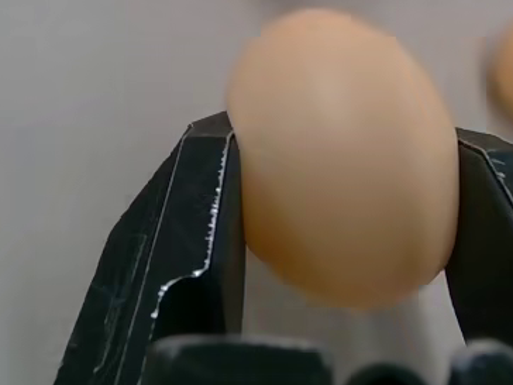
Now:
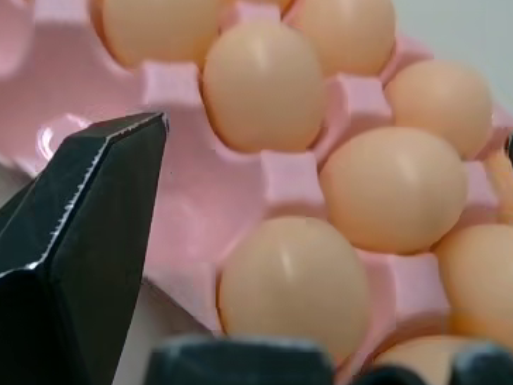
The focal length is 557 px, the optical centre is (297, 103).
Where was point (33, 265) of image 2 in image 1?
on the gripper
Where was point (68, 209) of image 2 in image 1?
on the gripper
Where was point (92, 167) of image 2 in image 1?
on the gripper
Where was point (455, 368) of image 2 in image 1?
on the gripper
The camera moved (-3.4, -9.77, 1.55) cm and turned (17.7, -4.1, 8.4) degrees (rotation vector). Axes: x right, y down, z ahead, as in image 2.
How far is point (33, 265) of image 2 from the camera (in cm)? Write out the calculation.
Same point in image 1: it moves with the camera, so can't triangulate
Depth by eye ≈ 5.6 cm
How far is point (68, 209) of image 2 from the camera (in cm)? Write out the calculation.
Same point in image 1: it moves with the camera, so can't triangulate
Depth by eye ≈ 6.2 cm
